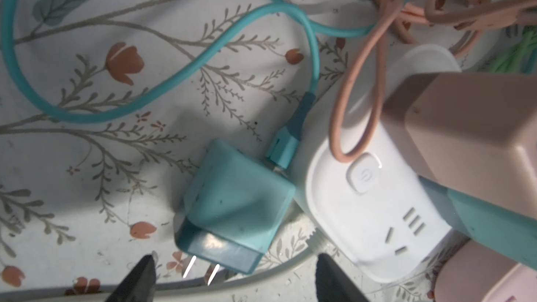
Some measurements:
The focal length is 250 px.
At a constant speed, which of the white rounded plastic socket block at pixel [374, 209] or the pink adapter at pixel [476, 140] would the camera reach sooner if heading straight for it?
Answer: the pink adapter
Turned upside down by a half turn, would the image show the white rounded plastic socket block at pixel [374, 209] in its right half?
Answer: no
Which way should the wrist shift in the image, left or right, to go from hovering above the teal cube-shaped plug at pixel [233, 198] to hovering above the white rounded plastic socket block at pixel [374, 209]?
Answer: right
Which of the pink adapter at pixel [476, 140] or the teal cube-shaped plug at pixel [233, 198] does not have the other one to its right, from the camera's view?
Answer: the pink adapter
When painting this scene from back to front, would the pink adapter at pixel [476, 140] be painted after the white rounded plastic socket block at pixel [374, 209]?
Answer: yes
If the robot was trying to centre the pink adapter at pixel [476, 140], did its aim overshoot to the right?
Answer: no
